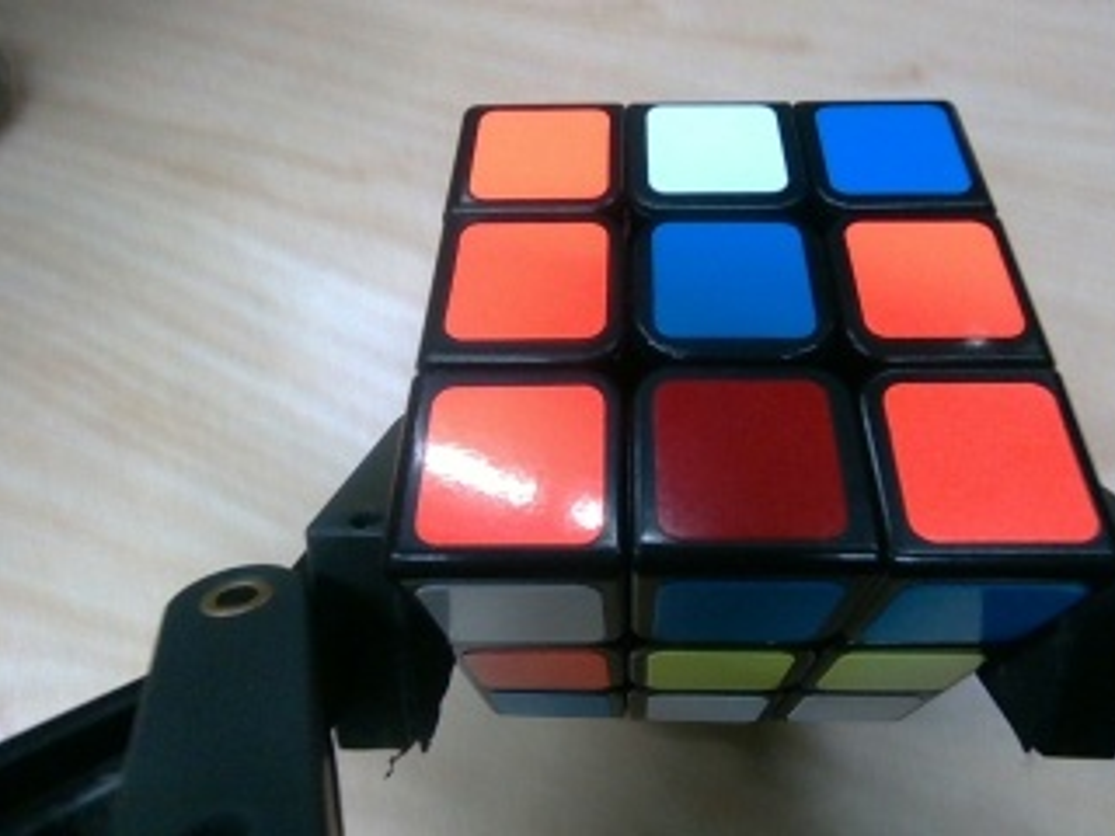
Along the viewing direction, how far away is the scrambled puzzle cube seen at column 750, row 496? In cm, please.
That's 5.3 centimeters.

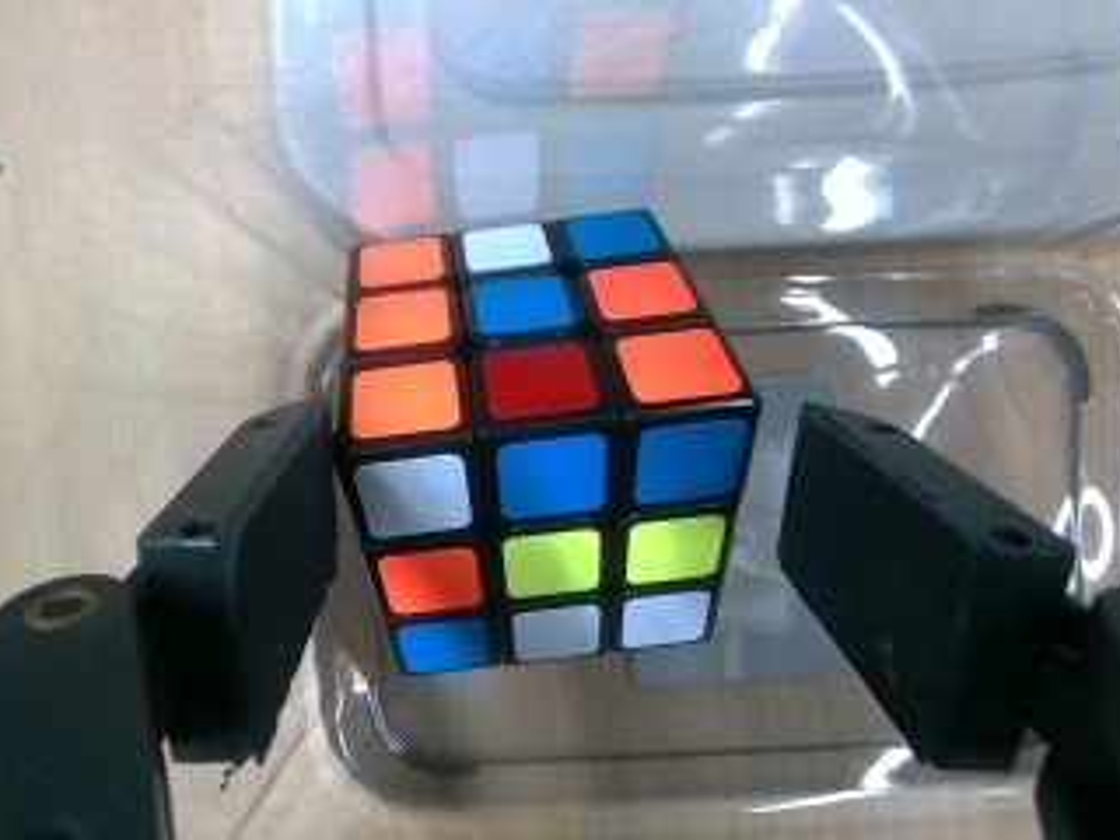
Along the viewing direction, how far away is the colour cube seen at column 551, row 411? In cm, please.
That's 8.0 centimeters.

